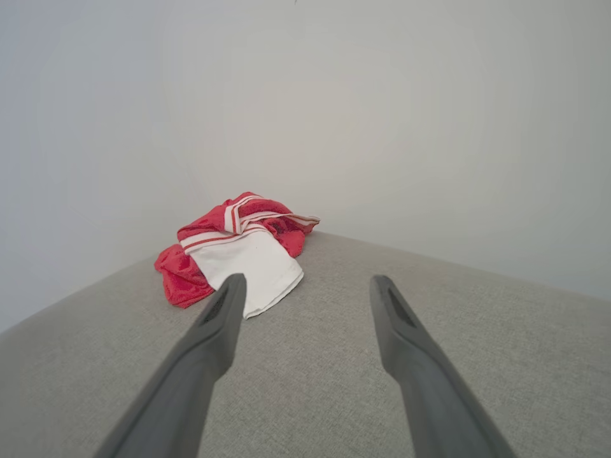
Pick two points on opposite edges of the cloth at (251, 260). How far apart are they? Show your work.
Real size ~ 14.9 cm
Opposite edges: (177, 238), (302, 276)
Size in pixels = sqrt((302 - 177)**2 + (276 - 238)**2) = 131 px
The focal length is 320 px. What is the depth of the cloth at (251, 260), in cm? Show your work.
Distance from the camera = focal length * real size / size in pixels = 320 * 14.9 / 131 = 36.4 cm
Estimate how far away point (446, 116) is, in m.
0.46
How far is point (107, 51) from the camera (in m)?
0.77
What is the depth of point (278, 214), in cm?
44.2
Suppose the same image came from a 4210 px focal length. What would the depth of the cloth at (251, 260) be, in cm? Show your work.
Distance from the camera = focal length * real size / size in pixels = 4210 * 14.9 / 131 = 478.8 cm
